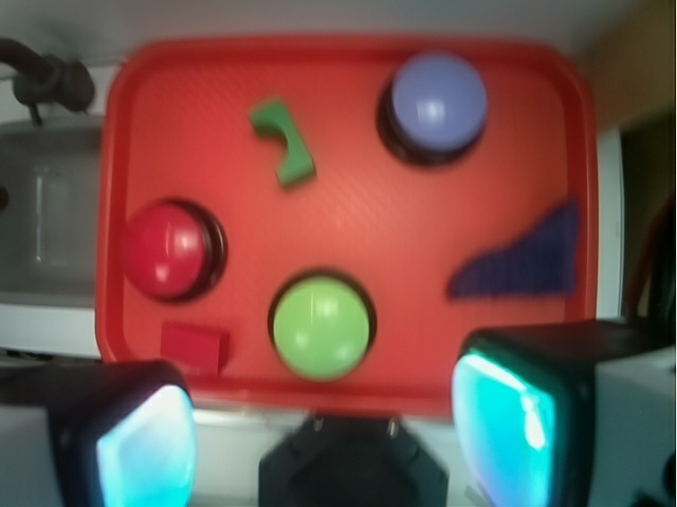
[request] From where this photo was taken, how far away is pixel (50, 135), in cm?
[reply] roughly 31.9 cm
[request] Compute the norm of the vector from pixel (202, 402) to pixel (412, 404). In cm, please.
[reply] roughly 17.3 cm
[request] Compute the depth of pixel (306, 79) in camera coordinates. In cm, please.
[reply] roughly 29.5 cm
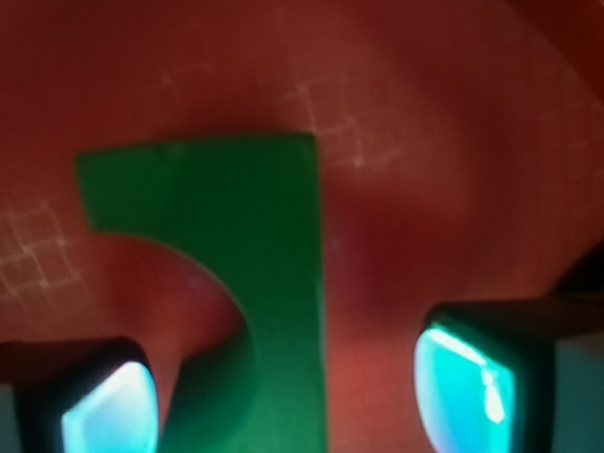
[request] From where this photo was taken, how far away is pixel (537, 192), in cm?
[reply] roughly 7.9 cm
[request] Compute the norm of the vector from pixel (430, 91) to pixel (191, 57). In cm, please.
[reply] roughly 4.8 cm
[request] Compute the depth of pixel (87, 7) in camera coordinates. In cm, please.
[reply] roughly 6.0 cm
